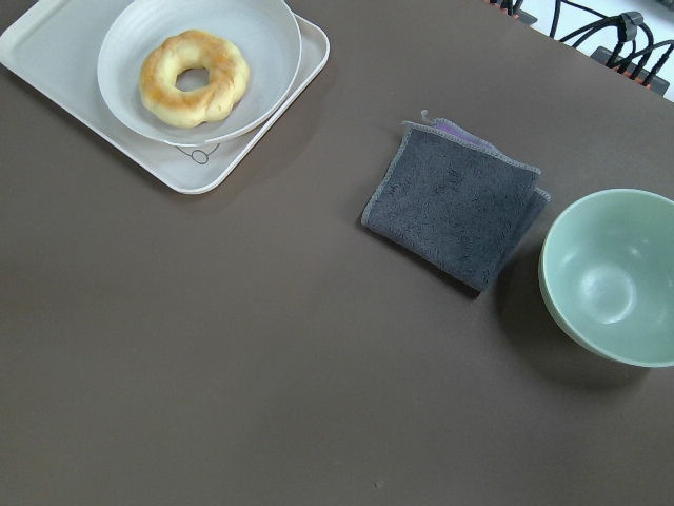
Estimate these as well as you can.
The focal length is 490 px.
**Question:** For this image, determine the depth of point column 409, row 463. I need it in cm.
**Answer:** The range from the camera to point column 409, row 463 is 36.9 cm.

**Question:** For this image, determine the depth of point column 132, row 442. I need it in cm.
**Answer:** The range from the camera to point column 132, row 442 is 38.3 cm.

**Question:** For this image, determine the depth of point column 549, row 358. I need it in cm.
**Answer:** The range from the camera to point column 549, row 358 is 38.8 cm.

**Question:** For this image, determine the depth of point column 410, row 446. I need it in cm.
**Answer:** The range from the camera to point column 410, row 446 is 37.3 cm.

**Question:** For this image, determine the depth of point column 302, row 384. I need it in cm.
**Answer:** The range from the camera to point column 302, row 384 is 39.1 cm.

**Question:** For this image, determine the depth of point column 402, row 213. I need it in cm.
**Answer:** The range from the camera to point column 402, row 213 is 42.2 cm.

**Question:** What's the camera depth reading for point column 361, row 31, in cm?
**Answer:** Point column 361, row 31 appears at a camera distance of 50.1 cm.

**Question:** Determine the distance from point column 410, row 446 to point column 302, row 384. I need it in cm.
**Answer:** Between point column 410, row 446 and point column 302, row 384, the distance is 9.6 cm.

